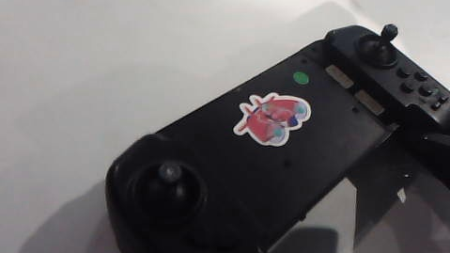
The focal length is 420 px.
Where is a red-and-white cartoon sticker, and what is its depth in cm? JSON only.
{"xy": [271, 116], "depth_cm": 24.1}
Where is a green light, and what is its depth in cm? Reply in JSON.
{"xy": [302, 77], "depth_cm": 26.6}
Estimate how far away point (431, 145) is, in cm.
25.4
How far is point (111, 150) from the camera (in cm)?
23.2
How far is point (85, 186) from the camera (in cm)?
21.7
